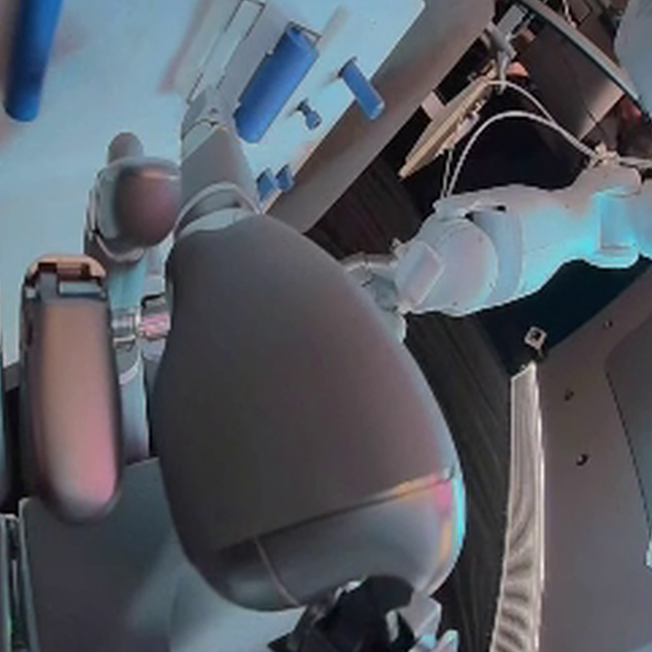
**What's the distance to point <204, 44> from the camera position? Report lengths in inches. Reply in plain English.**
Point <204, 44> is at a depth of 5.5 inches.

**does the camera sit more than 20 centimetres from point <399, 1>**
Yep

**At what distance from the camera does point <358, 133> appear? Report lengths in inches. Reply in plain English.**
The distance between the lens and point <358, 133> is 21.3 inches.

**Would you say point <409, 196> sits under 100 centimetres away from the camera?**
Nope

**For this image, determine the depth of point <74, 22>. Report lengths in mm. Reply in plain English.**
The camera is separated from point <74, 22> by 85 millimetres.

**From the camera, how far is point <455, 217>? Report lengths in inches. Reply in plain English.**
Measured from the camera, point <455, 217> is 16.3 inches away.

